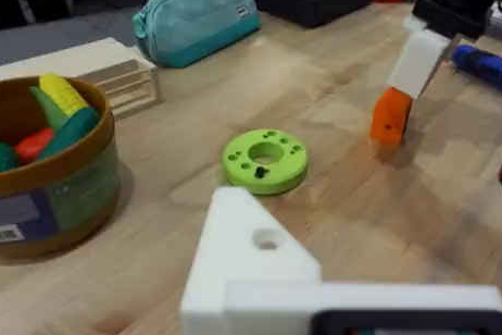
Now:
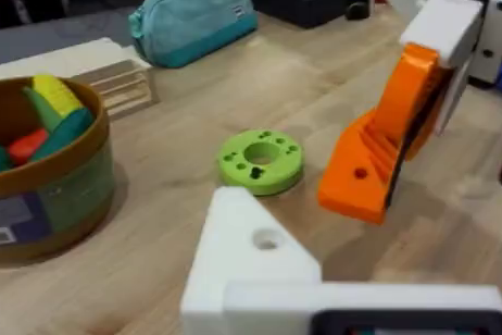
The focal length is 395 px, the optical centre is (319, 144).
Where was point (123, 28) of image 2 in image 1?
[127, 28]
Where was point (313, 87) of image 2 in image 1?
[317, 87]
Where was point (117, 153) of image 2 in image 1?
[123, 153]
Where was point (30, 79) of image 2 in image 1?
[36, 79]
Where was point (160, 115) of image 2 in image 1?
[164, 115]
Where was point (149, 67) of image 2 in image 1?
[153, 67]
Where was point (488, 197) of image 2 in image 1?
[493, 197]
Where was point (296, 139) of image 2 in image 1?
[300, 139]
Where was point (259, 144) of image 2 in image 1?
[263, 143]
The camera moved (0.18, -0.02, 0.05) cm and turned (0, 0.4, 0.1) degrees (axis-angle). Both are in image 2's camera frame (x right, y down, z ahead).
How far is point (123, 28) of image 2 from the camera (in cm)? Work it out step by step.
Same point in image 1: (127, 28)
Lens distortion: small
With the camera's turn undone = (127, 28) rotated by (0, -0.4, -0.1) degrees = (123, 28)
Parallax in x = 123 - 123 = 0 px, too small to triangulate
Depth by eye ≈ 138.7 cm
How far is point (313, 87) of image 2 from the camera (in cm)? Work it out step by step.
Same point in image 1: (317, 87)
Lens distortion: small
With the camera's turn undone = (317, 87) rotated by (0, -0.4, -0.1) degrees = (314, 87)
Parallax in x = 314 - 313 = 1 px, too small to triangulate
Depth by eye ≈ 57.4 cm
